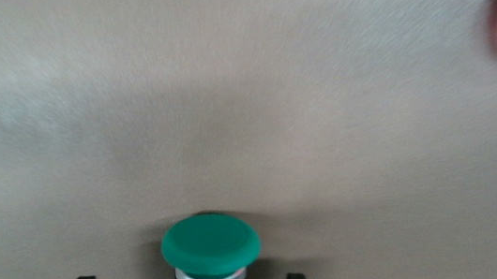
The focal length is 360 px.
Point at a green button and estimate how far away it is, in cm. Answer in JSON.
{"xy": [207, 245], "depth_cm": 14.1}
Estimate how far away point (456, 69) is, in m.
0.137
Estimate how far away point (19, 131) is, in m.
0.159
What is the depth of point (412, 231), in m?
0.153
